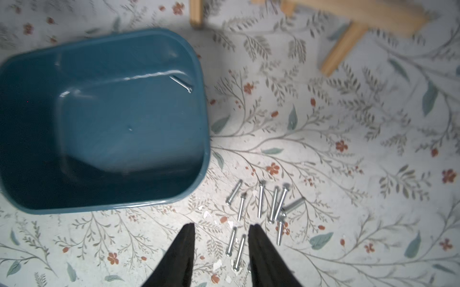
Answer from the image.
Tell me the distance between the camera and the screw near [229, 199].
a. 13.6 cm b. 22.0 cm
Answer: b.
How far sideways must you move the gripper to be aligned with the screw near [229, 199]?
Answer: 0.5 cm to the right.
